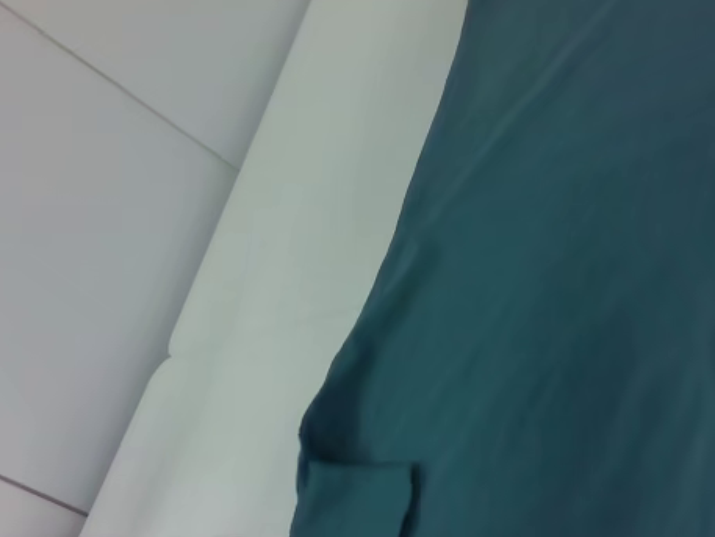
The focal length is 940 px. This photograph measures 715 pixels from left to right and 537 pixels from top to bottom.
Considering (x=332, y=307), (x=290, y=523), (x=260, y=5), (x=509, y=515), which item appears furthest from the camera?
(x=260, y=5)

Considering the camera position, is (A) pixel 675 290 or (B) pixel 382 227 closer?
(A) pixel 675 290

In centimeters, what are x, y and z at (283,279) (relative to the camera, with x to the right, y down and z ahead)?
(-5.9, 0.9, 76.1)

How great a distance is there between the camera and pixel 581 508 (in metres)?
0.402

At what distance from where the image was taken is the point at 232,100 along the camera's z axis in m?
1.007

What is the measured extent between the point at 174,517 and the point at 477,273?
1.018 feet

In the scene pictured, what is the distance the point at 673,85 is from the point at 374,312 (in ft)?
0.720

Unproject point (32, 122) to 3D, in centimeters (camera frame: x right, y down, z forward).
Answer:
(-29.6, -13.2, 86.7)

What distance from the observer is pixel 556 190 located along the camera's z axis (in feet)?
1.757

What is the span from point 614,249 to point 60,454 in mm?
568

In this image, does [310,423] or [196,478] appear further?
[196,478]

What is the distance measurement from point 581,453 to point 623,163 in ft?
0.538

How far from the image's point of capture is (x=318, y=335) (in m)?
0.665

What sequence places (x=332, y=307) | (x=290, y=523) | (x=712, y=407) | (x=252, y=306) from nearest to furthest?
(x=712, y=407) < (x=290, y=523) < (x=332, y=307) < (x=252, y=306)

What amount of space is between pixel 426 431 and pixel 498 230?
12.7 cm

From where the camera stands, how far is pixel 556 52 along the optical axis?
2.008ft

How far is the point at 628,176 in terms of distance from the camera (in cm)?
49.3

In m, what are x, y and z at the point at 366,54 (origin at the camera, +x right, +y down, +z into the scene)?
(0.008, -0.195, 0.874)

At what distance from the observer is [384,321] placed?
23.55 inches

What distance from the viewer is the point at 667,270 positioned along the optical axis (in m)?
0.437

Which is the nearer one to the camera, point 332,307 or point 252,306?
point 332,307

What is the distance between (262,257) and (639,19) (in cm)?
38.0

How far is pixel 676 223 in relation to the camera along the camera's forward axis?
1.470 ft
